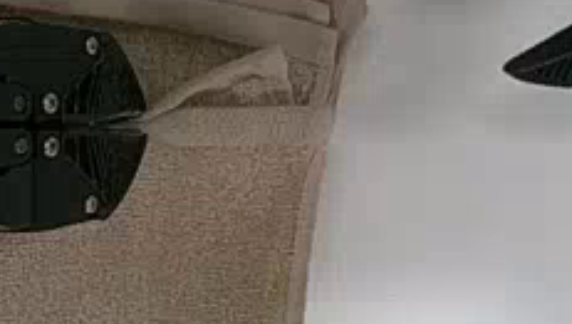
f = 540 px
Give an estimate of the distance between point (75,60) and point (563,310). (in cm) A rough figure will do. Answer in JSON.
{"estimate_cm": 38}

Give an estimate of the distance between point (489,147) and point (238,270). (in cm) A rough figure will do. Answer in JSON.
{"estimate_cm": 18}

Give an estimate of the distance between point (516,132) and point (409,100). (in cm) A rough figure will do. Answer in JSON.
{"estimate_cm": 8}

